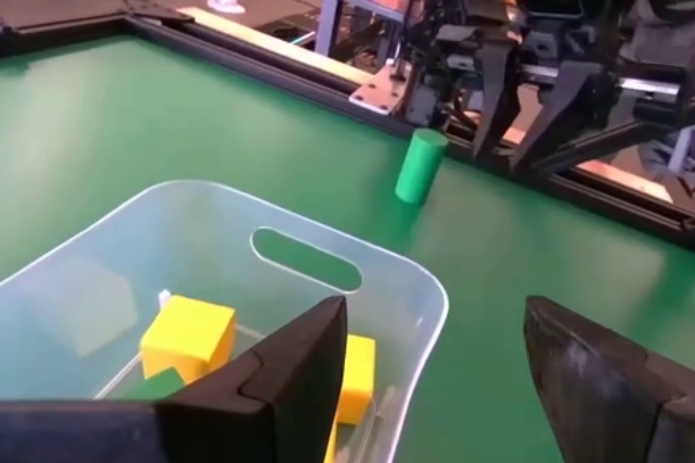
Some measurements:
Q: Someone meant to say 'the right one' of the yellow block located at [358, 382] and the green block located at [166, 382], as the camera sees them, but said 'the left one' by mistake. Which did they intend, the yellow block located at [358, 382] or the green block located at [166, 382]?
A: the yellow block
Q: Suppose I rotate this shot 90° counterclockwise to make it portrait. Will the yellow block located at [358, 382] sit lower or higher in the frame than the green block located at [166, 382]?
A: higher
